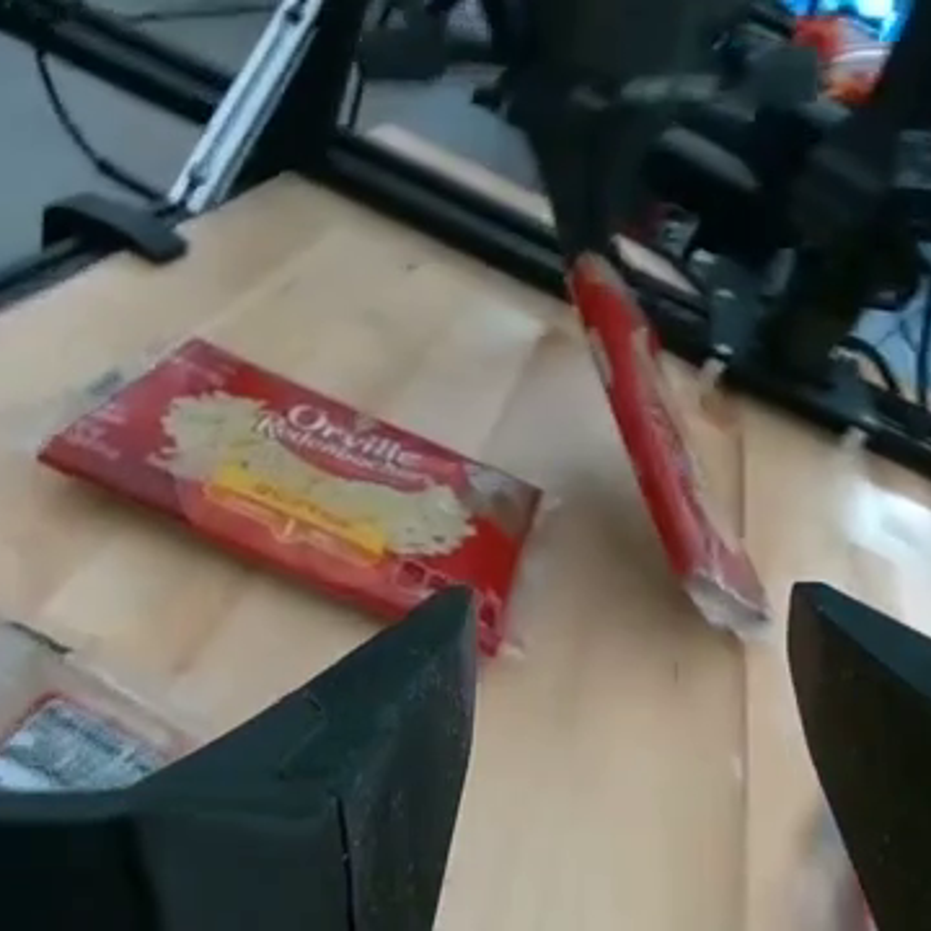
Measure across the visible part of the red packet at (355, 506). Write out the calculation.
Real size ~ 15.4 cm
Edges: (110, 399), (513, 575)
Apparent size = sqrt((513 - 110)**2 + (575 - 399)**2) = 440 px
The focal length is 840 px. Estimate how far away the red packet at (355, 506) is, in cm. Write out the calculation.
Depth = focal length * real size / apparent size = 840 * 15.4 / 440 = 29.4 cm
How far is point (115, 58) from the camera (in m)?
0.542
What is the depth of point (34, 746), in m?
0.200
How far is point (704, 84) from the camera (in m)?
0.329
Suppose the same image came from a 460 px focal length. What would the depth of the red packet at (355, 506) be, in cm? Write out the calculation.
Depth = focal length * real size / apparent size = 460 * 15.4 / 440 = 16.1 cm
